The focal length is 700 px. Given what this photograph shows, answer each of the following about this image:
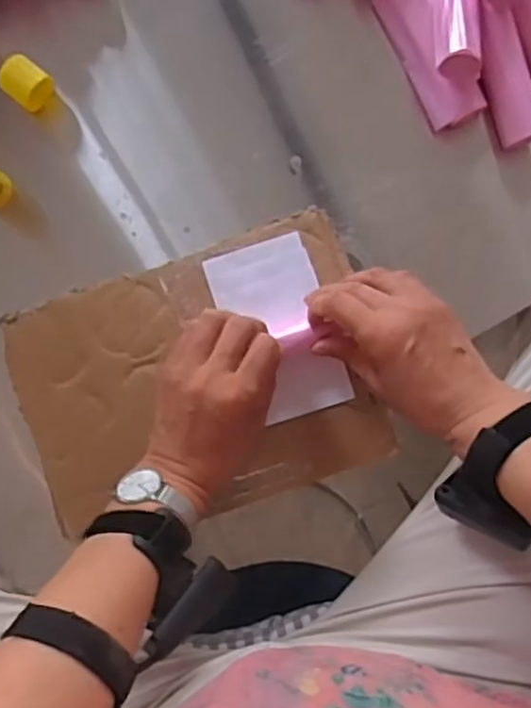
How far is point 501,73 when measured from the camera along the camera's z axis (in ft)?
1.85

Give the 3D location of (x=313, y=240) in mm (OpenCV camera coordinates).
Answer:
(39, -90, 572)

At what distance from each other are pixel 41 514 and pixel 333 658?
273mm

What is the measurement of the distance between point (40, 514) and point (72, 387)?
0.11m

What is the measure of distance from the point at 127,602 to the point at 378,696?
157 millimetres

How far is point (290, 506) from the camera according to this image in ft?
3.53

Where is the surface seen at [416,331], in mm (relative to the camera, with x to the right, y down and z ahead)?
(100, -14, 465)

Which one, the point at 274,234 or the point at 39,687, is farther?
the point at 274,234

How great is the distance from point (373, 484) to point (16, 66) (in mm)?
768

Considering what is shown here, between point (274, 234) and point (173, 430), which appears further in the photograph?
point (274, 234)

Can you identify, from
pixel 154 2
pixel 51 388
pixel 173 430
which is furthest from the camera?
pixel 154 2

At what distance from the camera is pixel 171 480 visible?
482mm

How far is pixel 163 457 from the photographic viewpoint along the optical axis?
0.49 metres

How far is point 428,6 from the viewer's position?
557 millimetres

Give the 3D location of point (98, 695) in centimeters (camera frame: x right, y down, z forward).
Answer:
(-9.0, 18.4, 36.6)

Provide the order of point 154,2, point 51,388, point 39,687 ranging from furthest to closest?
point 154,2, point 51,388, point 39,687

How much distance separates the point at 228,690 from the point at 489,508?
20.3cm

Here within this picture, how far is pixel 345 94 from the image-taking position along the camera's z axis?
2.038ft

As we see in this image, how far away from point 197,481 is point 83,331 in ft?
0.55

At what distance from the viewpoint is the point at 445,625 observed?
502 millimetres

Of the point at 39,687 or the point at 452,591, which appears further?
the point at 452,591

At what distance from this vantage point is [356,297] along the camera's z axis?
489mm

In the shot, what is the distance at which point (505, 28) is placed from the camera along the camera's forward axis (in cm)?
55.8
